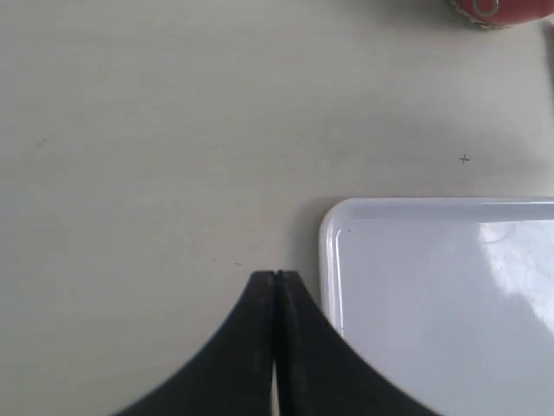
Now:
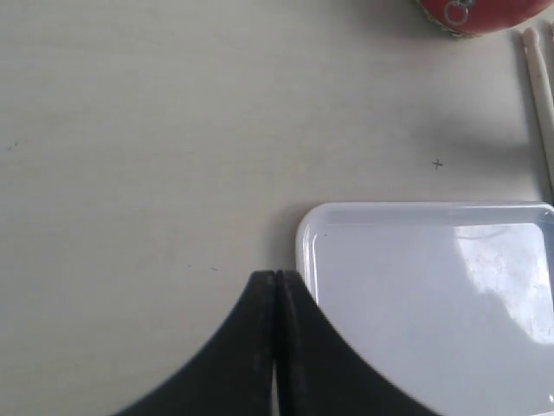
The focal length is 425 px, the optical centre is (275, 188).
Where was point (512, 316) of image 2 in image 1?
[539, 317]
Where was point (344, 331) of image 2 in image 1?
[367, 327]
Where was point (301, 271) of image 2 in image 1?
[324, 267]
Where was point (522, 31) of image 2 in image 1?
[552, 23]
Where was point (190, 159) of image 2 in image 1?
[214, 155]
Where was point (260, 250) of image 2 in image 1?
[283, 245]
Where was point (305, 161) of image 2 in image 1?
[328, 156]
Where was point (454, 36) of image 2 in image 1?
[483, 28]
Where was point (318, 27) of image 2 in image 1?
[343, 20]
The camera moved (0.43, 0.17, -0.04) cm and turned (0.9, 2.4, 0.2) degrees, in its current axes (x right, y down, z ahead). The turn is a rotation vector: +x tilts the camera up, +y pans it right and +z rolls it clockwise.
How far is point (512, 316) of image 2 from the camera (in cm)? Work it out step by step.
Match in image 1: (539, 317)
Lens distortion: small
Corrected for the turn = (539, 317) rotated by (-0.9, -2.4, -0.2) degrees = (517, 320)
Disparity in x = 517 - 512 = 5 px, too small to triangulate
Depth by eye ≈ 36.2 cm
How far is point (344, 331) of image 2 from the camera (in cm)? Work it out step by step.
Match in image 1: (367, 327)
Lens distortion: small
Corrected for the turn = (367, 327) rotated by (-0.9, -2.4, -0.2) degrees = (349, 333)
Disparity in x = 349 - 344 = 5 px, too small to triangulate
Depth by eye ≈ 31.5 cm
